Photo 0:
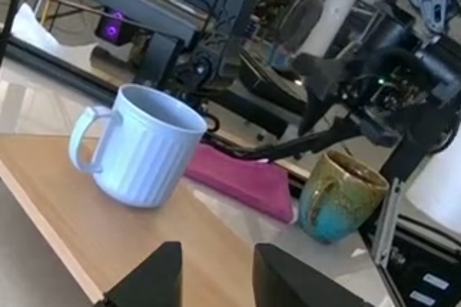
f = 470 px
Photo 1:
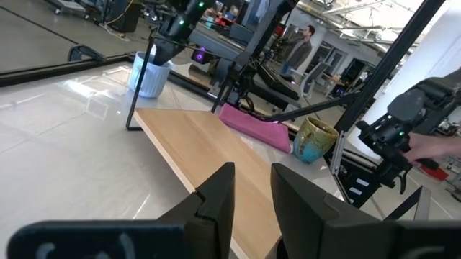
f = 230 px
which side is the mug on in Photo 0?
Left
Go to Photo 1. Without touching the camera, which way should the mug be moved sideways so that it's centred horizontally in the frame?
Left
